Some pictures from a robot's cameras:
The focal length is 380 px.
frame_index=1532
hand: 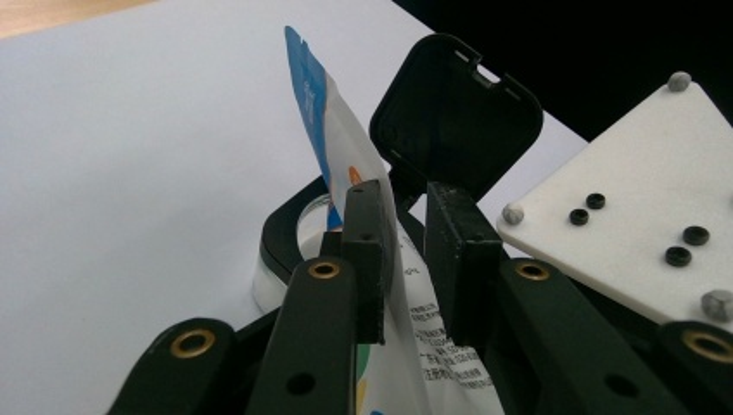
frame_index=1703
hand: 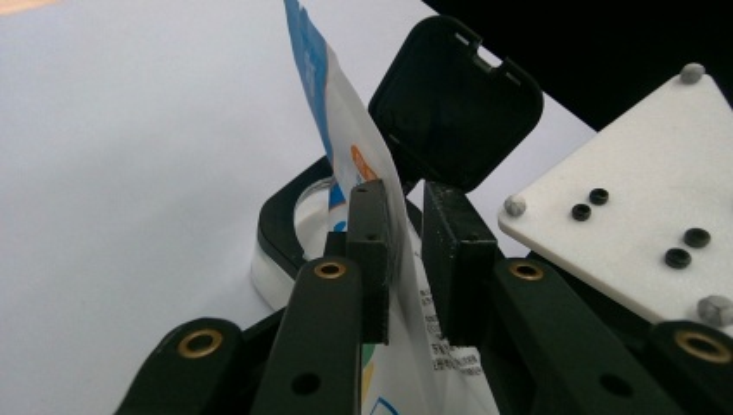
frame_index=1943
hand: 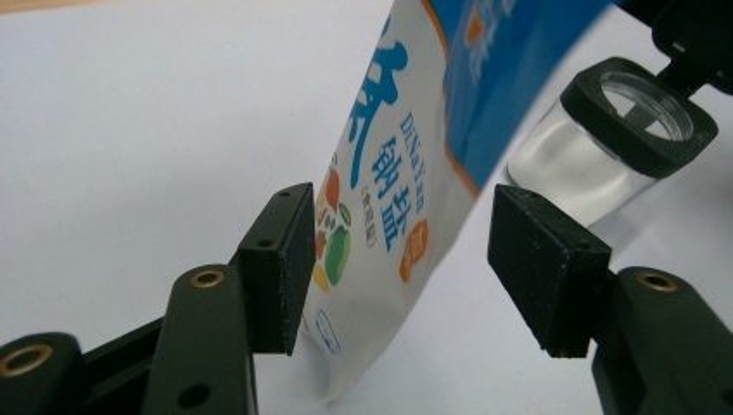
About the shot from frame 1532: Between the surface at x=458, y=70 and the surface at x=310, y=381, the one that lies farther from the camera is the surface at x=458, y=70.
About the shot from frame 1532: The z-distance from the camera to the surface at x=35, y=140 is 24.8 cm.
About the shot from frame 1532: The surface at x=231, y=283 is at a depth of 23.8 cm.
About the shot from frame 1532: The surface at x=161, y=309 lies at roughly 21.7 cm from the camera.
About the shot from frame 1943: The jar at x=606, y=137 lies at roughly 20.0 cm from the camera.
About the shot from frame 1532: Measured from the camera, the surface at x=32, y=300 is 20.0 cm away.
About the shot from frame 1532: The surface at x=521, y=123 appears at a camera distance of 17.0 cm.
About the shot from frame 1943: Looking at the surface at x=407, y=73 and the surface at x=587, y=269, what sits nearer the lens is the surface at x=587, y=269.
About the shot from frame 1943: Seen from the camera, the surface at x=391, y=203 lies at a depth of 10.8 cm.
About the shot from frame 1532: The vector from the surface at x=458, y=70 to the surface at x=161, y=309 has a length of 20.8 cm.
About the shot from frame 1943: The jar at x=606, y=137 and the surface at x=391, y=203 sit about 15.7 cm from each other.
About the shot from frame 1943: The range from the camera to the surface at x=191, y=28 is 28.4 cm.
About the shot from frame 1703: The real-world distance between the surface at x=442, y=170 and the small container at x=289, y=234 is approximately 8.6 cm.
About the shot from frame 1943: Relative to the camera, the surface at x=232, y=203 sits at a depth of 20.6 cm.
